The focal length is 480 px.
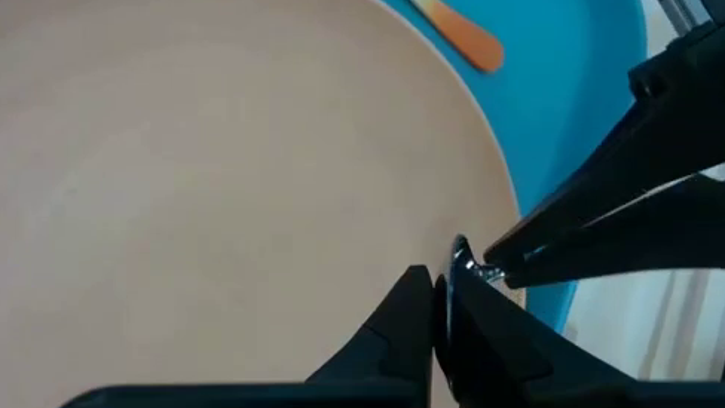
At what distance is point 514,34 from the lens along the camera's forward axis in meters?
0.264

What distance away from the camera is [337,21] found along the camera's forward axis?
198mm

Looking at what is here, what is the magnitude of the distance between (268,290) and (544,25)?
21.5 centimetres

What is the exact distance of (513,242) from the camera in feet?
0.519

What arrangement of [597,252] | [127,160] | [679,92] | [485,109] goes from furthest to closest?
[485,109] → [127,160] → [597,252] → [679,92]

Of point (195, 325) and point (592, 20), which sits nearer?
point (195, 325)

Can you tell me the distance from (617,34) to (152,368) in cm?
30.8

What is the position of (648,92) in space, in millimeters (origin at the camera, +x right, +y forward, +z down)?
(80, 129, -31)

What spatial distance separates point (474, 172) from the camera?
0.230 metres

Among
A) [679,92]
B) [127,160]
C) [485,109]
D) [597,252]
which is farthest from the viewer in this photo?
[485,109]

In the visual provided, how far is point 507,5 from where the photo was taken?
26.1cm

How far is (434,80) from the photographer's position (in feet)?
0.700

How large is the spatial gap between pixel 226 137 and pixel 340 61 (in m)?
0.059

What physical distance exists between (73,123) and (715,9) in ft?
0.648

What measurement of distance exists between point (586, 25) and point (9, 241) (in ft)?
1.014

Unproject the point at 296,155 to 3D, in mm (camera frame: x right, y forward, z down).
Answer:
(-27, 205, -21)

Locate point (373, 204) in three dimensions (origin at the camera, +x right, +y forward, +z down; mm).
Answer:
(5, 222, 0)

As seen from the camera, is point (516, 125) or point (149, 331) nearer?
point (149, 331)

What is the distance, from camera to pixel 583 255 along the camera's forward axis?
0.149 metres

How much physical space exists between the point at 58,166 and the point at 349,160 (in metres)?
0.108

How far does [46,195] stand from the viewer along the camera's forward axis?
16.3cm

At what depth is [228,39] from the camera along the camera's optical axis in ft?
0.615
